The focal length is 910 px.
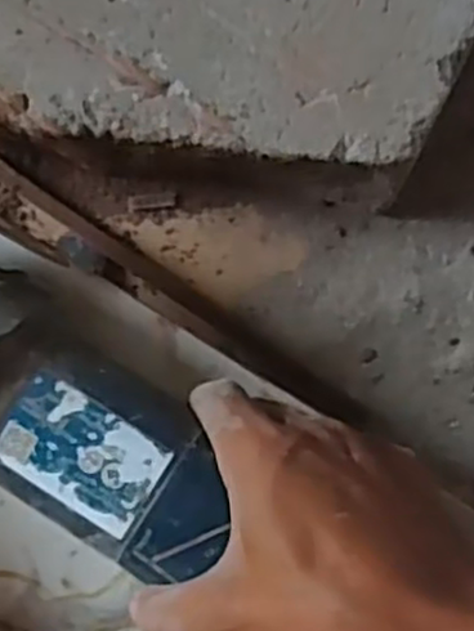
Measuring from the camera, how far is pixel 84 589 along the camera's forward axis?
1.216 ft

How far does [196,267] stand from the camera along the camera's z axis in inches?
18.07

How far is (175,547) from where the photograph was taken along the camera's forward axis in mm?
305

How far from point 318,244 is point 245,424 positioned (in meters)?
0.17

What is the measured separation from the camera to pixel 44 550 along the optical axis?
0.37 m

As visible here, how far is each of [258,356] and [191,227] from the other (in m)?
0.07

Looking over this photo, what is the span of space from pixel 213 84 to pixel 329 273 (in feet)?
0.38

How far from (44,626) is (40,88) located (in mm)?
228

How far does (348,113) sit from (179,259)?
122 millimetres

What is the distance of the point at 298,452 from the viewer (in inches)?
11.23

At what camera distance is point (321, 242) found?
1.489ft

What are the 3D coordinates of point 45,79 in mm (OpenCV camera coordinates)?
(-82, -100, 389)

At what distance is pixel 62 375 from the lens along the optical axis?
311mm

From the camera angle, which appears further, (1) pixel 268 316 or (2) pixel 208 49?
(1) pixel 268 316

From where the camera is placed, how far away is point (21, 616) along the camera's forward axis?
37.2 cm

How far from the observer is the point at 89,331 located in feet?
1.21

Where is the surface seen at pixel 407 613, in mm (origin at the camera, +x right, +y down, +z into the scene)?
(47, 83, 249)

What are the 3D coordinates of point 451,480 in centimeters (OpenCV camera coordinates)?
(10.4, 8.1, 44.4)

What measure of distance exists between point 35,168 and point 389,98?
185mm
